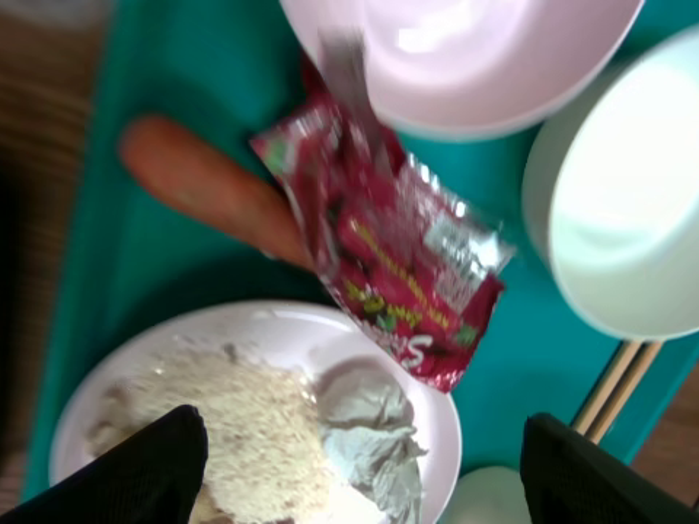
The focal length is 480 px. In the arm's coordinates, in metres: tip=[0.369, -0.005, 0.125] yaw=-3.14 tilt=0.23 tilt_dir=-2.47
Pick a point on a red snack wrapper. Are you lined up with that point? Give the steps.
Red snack wrapper: at (411, 259)
Going straight down, the gripper lands at: (321, 282)
Offset right in the picture: about 0.034 m
Offset up in the picture: about 0.007 m
Picture right, in the arm's axes = (cos(yaw), sin(yaw)) = (cos(-3.14), sin(-3.14)) = (-1.000, -0.002)
Picture up, in the arm's axes = (-sin(yaw), cos(yaw)) = (0.002, -1.000)
Move = offset right * picture right + offset up * picture up = 0.034 * (-1.000, -0.002) + 0.007 * (0.002, -1.000) = (-0.034, -0.007) m
Target = tip + move = (0.369, -0.005) + (-0.034, -0.007) = (0.335, -0.012) m
Length of the move = sqrt((-0.034)^2 + (-0.007)^2) = 0.035 m
Lined up (within 0.02 m)? 0.035 >= 0.02, so no
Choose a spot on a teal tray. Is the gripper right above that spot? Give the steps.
Teal tray: at (200, 66)
Going straight down, the gripper lands at: (321, 282)
Offset right in the picture: about -0.042 m
Offset up in the picture: about 0.077 m
Picture right, in the arm's axes = (cos(yaw), sin(yaw)) = (cos(-3.14), sin(-3.14)) = (-1.000, -0.002)
Picture up, in the arm's axes = (-sin(yaw), cos(yaw)) = (0.002, -1.000)
Move = offset right * picture right + offset up * picture up = -0.042 * (-1.000, -0.002) + 0.077 * (0.002, -1.000) = (0.042, -0.077) m
Target = tip + move = (0.369, -0.005) + (0.042, -0.077) = (0.411, -0.082) m
Length of the move = sqrt(0.042^2 + (-0.077)^2) = 0.088 m
Lined up (within 0.02 m)? 0.088 >= 0.02, so no
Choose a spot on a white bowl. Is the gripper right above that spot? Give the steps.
White bowl: at (676, 184)
Going straight down, the gripper lands at: (321, 282)
Offset right in the picture: about 0.169 m
Offset up in the picture: about 0.031 m
Picture right, in the arm's axes = (cos(yaw), sin(yaw)) = (cos(-3.14), sin(-3.14)) = (-1.000, -0.002)
Picture up, in the arm's axes = (-sin(yaw), cos(yaw)) = (0.002, -1.000)
Move = offset right * picture right + offset up * picture up = 0.169 * (-1.000, -0.002) + 0.031 * (0.002, -1.000) = (-0.169, -0.031) m
Target = tip + move = (0.369, -0.005) + (-0.169, -0.031) = (0.200, -0.036) m
Length of the move = sqrt((-0.169)^2 + (-0.031)^2) = 0.172 m
Lined up (within 0.02 m)? 0.172 >= 0.02, so no
